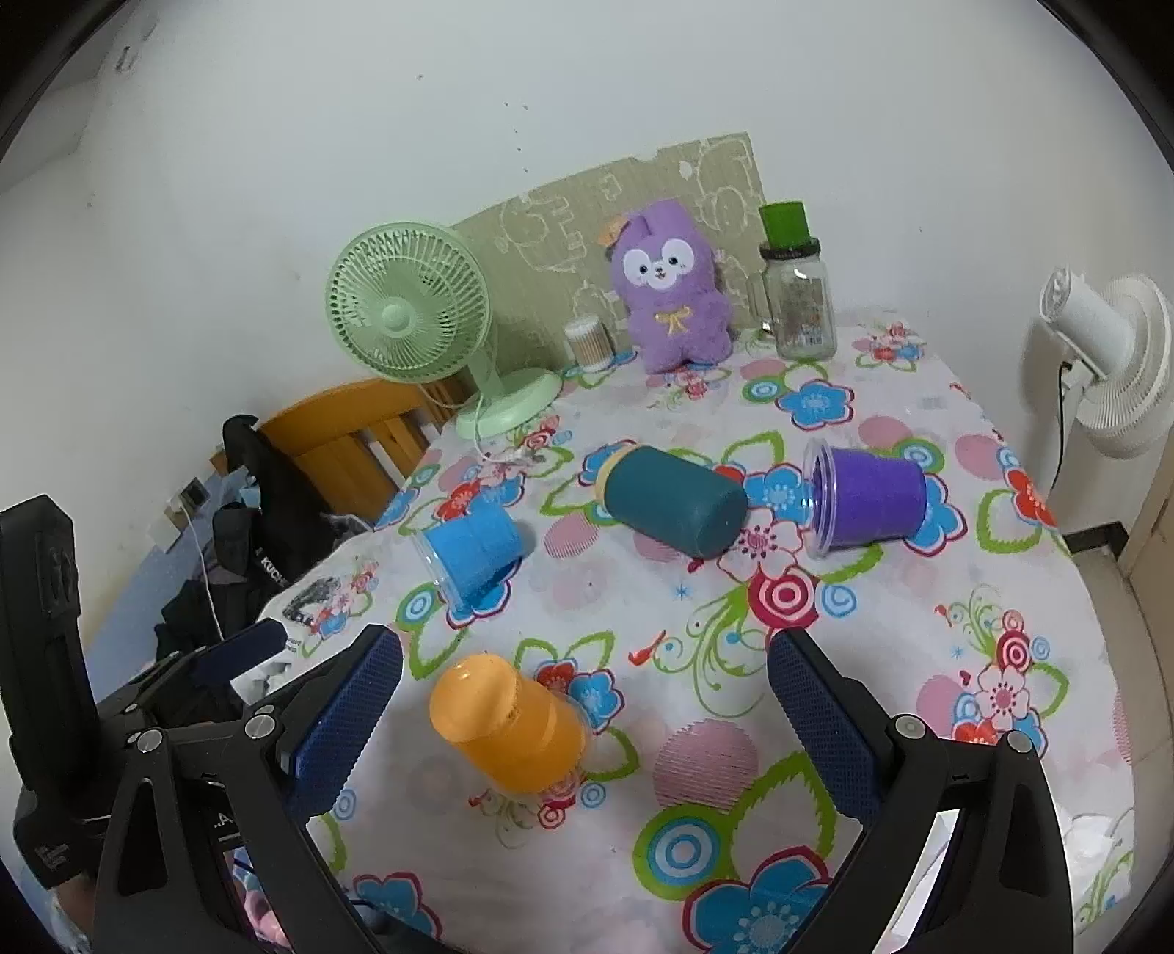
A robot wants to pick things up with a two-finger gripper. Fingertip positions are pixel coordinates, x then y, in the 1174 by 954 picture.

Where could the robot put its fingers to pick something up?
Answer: [[461, 776], [550, 670]]

